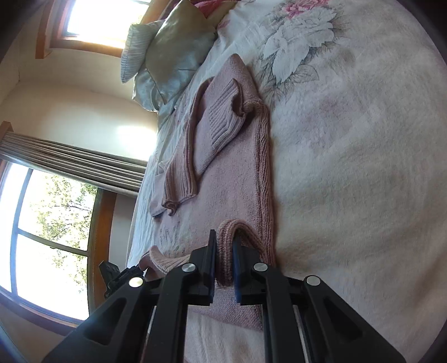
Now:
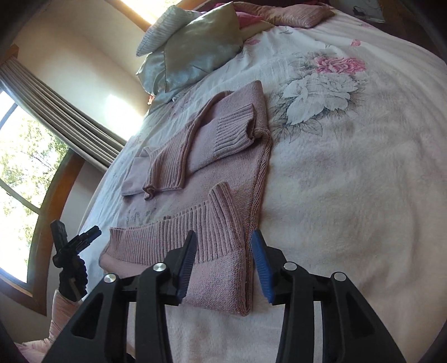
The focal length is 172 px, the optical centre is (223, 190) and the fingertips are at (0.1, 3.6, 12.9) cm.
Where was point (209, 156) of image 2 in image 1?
[209, 151]
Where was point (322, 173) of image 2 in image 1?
[335, 124]
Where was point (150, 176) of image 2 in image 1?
[165, 191]
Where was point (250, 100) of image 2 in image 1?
[232, 75]
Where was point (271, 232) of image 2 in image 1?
[290, 224]
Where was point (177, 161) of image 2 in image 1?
[184, 168]
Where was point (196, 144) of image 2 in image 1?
[196, 143]
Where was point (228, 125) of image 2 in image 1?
[218, 111]
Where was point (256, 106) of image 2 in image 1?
[239, 80]
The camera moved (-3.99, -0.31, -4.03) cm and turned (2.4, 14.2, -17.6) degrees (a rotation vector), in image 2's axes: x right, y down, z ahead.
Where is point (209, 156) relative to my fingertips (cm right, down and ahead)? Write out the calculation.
Same point in image 1: (209, 151)
Lens distortion: small
Without the rotation = (209, 151) rotated by (-2.4, -14.2, 17.6) degrees = (177, 148)
Parallax in x = 177 - 209 = -32 px
Pixels from centre = 177 - 223 = -46 px
Depth = (focal length * move right - pixels from centre * move ahead) / parallax = (172 * (-3.99) - (-46) * (-4.03)) / (-32) = (-686.28 - 185.38) / (-32) = -871.66 / (-32) = 27.2 cm
Right of the camera ~ -2.3 cm
Down from the camera ~ -5.5 cm
Offset = (right, down, depth) - fingertips = (-2.3, -5.5, 27.2) - (0.1, 3.6, 12.9) = (-2.4, -9.1, 14.3) cm
Between the fingers? no
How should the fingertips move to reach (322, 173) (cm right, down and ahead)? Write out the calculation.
Same point in image 1: (335, 124)
Lens distortion: too large to triangulate
Estimated depth ~ 16.2 cm
Right of the camera ~ 10.7 cm
Down from the camera ~ -1.8 cm
Offset = (right, down, depth) - fingertips = (10.7, -1.8, 16.2) - (0.1, 3.6, 12.9) = (10.6, -5.4, 3.3) cm
Between the fingers? no
